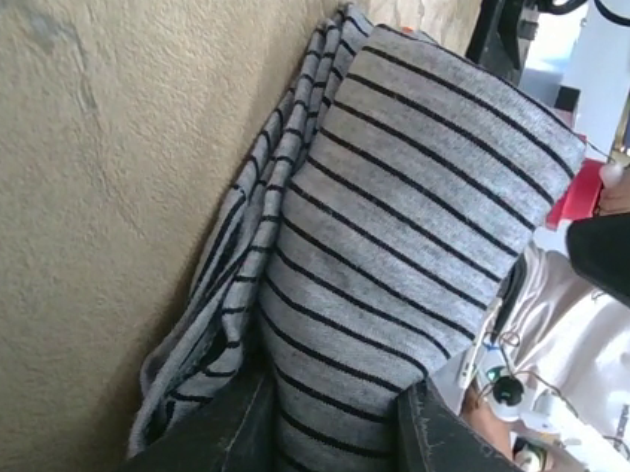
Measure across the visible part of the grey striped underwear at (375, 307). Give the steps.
True size ~ 5.2 cm
Opposite edges: (215, 227), (463, 351)
Apparent size = sqrt((463 - 215)**2 + (351 - 227)**2) = 277 px
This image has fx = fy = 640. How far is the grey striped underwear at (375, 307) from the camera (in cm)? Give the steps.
Distance from the camera = focal length * true size / apparent size = 640 * 5.2 / 277 = 12.0 cm
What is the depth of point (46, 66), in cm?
7.5
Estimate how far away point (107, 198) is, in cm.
9.2
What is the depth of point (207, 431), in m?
0.09
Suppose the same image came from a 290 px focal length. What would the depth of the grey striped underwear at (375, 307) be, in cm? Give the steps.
Distance from the camera = focal length * true size / apparent size = 290 * 5.2 / 277 = 5.4 cm
